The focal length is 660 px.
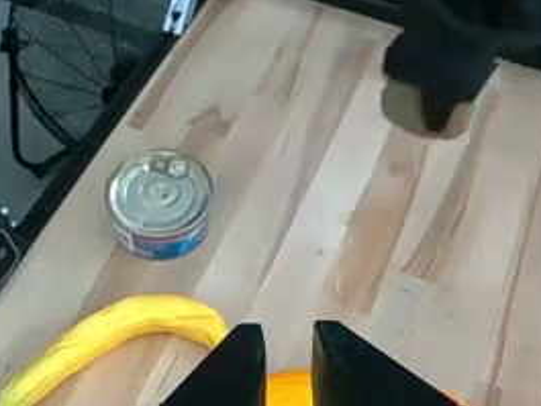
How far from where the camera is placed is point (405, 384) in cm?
8.1

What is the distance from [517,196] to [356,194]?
0.143 m

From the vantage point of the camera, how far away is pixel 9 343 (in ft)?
1.601

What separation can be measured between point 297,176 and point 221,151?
0.072m

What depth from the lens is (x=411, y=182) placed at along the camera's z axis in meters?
0.599

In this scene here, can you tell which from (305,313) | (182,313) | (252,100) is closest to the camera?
(182,313)

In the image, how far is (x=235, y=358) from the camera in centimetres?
8.8

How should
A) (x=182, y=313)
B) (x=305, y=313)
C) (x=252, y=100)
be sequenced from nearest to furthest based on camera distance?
(x=182, y=313) → (x=305, y=313) → (x=252, y=100)

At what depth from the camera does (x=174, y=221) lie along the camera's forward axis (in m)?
0.513

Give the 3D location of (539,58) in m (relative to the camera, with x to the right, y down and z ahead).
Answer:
(0.269, -0.144, 0.688)

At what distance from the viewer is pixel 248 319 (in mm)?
514

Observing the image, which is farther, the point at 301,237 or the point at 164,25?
the point at 164,25

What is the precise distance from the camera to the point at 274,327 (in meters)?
0.511

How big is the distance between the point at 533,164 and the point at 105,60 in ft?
3.136

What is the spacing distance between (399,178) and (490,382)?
0.637ft

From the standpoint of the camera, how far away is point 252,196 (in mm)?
580

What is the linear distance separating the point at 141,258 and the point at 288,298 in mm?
124

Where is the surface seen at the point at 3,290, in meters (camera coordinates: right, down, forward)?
(-0.212, 0.069, 0.513)

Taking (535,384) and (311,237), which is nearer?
(535,384)

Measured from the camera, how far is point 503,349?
20.18 inches

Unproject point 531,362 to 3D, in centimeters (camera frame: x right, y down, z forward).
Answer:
(19.8, 12.2, 50.9)

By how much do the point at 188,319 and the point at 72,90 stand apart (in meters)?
1.093

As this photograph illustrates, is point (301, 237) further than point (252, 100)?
No
